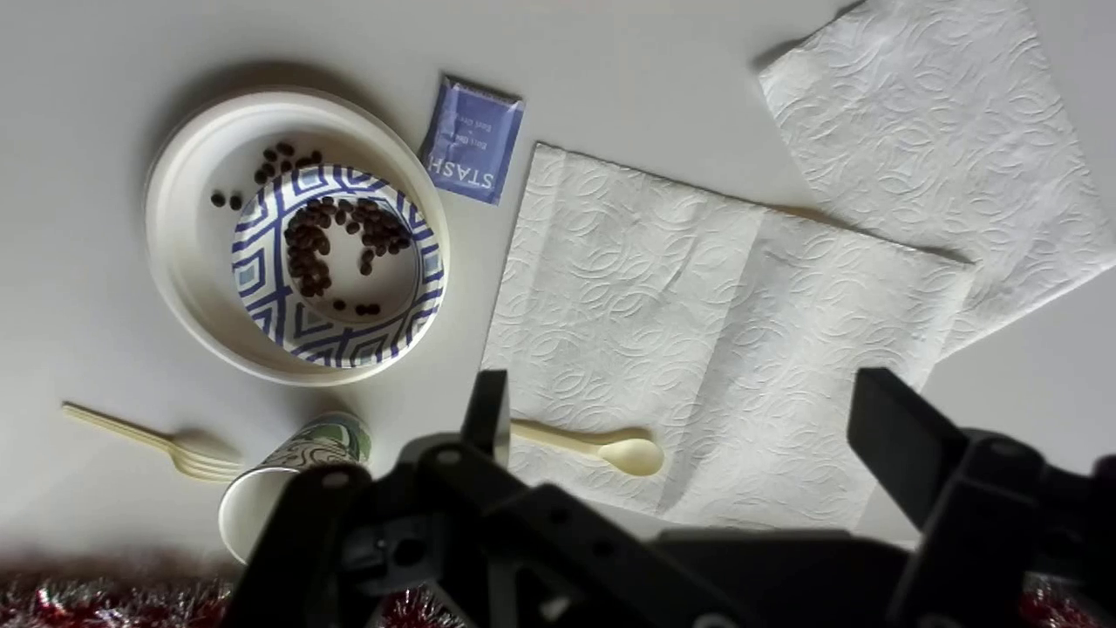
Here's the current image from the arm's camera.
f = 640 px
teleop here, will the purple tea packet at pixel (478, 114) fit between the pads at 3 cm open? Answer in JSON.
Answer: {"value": false}
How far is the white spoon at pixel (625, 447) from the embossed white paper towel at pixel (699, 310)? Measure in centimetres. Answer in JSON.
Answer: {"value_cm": 13.1}
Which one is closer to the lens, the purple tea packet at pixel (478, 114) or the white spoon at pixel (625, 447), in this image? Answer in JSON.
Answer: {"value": "purple tea packet"}
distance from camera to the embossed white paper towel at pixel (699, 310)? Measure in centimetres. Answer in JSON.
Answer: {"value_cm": 50.4}
